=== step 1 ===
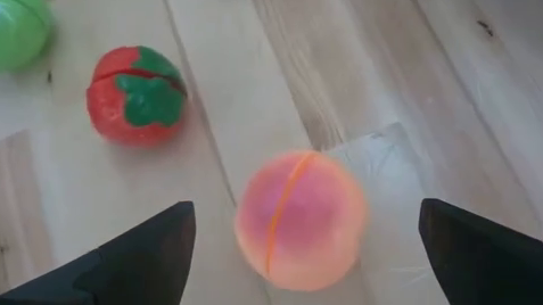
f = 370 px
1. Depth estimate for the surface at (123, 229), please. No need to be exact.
18 cm
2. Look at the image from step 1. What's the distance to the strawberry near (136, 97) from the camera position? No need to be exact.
15 cm
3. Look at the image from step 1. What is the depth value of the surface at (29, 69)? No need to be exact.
21 cm
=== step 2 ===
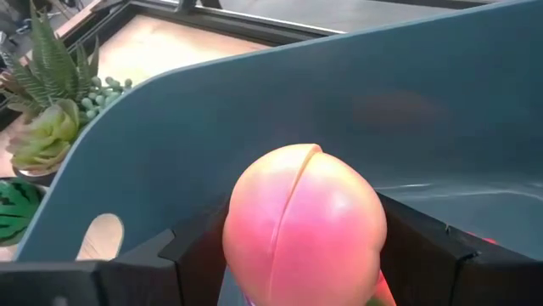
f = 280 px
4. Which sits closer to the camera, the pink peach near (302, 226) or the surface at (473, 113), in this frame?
the pink peach near (302, 226)
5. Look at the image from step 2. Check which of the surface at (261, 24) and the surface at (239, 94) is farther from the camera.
the surface at (261, 24)
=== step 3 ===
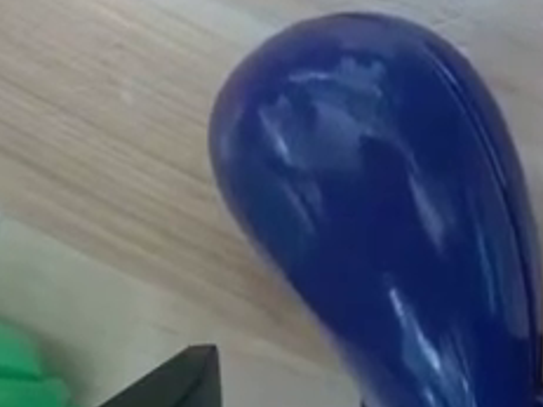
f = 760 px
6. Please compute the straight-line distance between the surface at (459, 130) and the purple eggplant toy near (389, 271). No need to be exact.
2 cm
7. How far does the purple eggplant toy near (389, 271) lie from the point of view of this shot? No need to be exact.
8 cm
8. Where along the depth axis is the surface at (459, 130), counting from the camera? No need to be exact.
8 cm
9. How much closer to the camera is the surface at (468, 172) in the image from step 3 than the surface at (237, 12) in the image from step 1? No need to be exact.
12 cm
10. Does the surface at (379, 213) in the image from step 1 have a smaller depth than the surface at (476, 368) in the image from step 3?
no
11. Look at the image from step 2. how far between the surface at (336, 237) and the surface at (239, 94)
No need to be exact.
10 cm
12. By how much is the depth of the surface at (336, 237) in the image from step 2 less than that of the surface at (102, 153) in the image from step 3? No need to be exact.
5 cm
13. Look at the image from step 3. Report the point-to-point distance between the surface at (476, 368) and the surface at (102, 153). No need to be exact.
7 cm
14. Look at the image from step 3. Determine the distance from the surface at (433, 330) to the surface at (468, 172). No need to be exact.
2 cm
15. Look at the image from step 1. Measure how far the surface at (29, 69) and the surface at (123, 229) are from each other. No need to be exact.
11 cm
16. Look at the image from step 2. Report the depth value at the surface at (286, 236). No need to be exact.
7 cm
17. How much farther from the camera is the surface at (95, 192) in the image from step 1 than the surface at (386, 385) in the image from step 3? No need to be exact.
10 cm
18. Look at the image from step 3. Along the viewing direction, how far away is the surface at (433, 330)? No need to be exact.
8 cm
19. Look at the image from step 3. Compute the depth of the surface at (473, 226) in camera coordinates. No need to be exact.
8 cm
